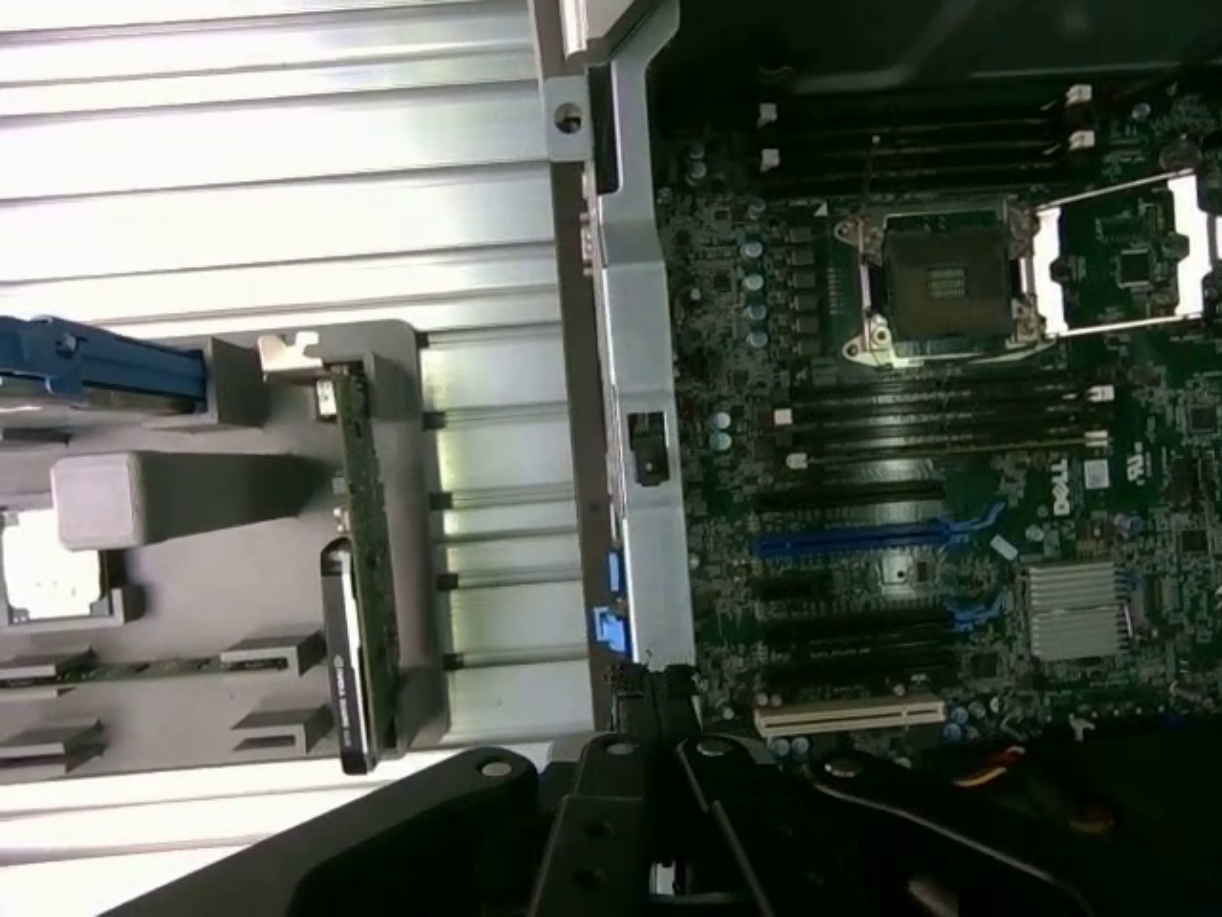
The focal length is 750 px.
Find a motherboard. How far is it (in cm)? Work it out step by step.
Location: (948, 344)
Opposite edges: (936, 99), (969, 742)
Span in pixels = sqrt((969 - 936)**2 + (742 - 99)**2) = 644 px
Real span ~ 30.1 cm
Distance from the camera = focal length * real span / span in pixels = 750 * 30.1 / 644 = 35.1 cm
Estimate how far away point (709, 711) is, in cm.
35.4
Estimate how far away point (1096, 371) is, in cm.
35.2
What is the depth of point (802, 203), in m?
0.349
